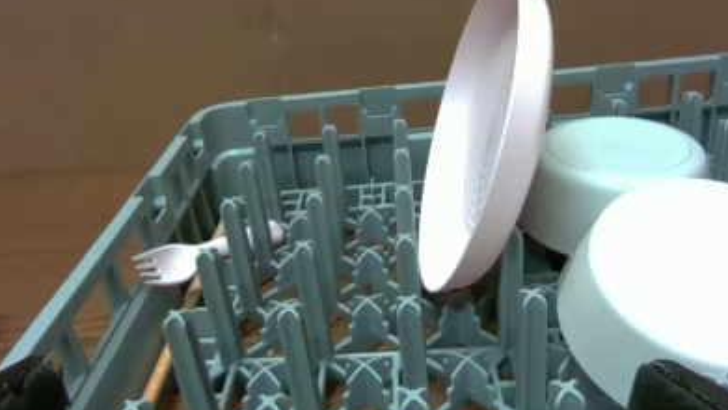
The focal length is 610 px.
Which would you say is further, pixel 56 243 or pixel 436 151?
pixel 56 243

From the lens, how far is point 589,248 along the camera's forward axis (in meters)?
0.279

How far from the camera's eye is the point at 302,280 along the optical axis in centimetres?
32.4

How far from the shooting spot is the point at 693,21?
550 millimetres

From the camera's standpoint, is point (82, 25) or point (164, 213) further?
point (82, 25)

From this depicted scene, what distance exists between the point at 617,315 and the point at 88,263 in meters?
0.248

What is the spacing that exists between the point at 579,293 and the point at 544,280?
0.323 ft

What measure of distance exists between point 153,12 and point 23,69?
166mm

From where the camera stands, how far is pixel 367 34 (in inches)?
22.58

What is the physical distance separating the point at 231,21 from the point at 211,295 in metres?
0.335

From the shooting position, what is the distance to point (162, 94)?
62.2 cm

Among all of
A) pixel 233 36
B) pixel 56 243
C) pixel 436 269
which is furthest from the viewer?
pixel 233 36

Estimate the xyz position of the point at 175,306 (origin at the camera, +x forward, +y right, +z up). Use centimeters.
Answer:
(36.9, -11.5, -6.2)

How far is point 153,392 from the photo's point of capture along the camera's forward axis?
0.325 meters

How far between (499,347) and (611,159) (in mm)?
125

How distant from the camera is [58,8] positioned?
58.4 centimetres

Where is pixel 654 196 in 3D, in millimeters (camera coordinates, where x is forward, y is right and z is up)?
(288, 137, 4)

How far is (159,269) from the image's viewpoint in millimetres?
356

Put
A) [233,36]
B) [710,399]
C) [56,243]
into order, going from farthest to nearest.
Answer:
[233,36]
[56,243]
[710,399]

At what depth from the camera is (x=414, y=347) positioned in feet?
0.902

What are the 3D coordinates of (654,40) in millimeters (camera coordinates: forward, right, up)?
(560, 270, 154)

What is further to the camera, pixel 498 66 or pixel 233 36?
pixel 233 36

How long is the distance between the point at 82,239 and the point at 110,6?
231 millimetres
